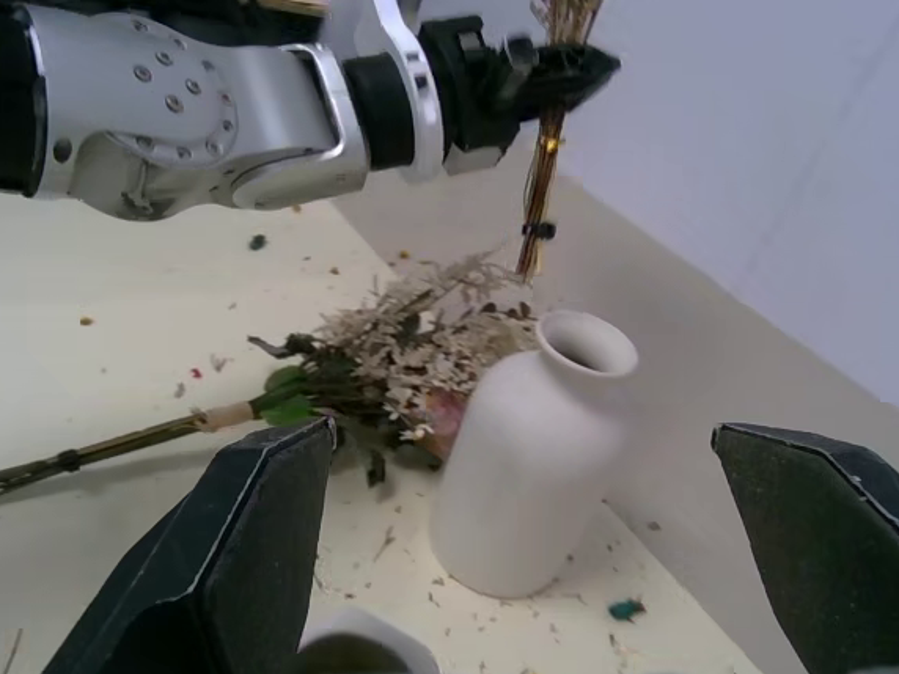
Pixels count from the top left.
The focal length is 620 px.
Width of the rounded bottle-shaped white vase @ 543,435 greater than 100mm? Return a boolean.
false
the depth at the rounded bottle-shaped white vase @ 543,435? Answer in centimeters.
26.0cm
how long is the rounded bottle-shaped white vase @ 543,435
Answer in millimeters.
147mm
